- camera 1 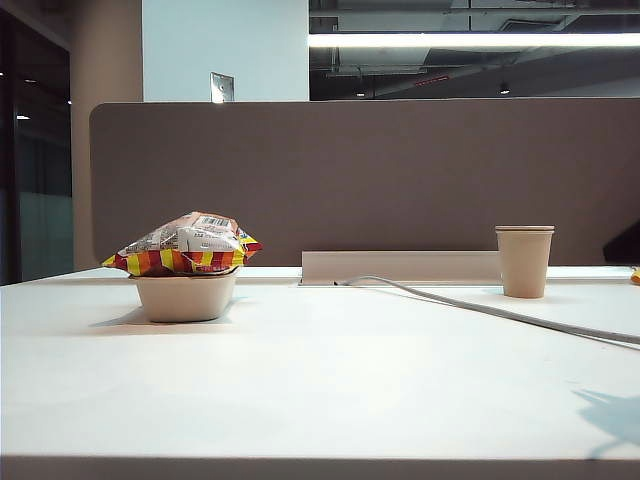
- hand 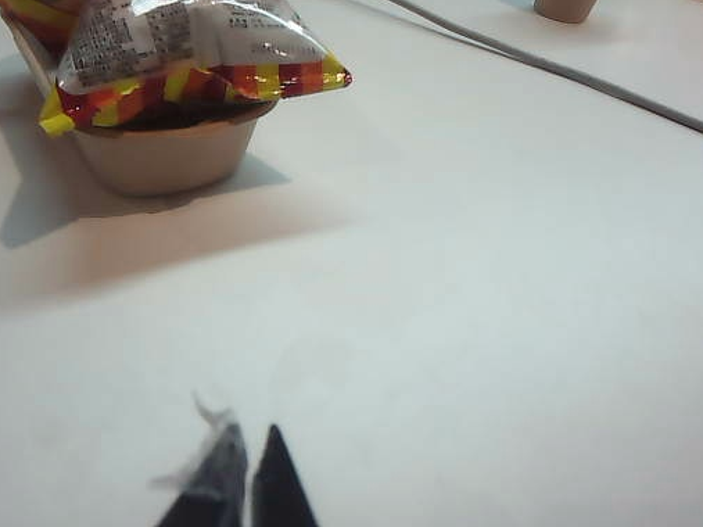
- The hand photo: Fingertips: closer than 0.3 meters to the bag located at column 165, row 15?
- Yes.
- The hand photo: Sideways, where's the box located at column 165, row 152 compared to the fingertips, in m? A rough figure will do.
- 0.06 meters to the left.
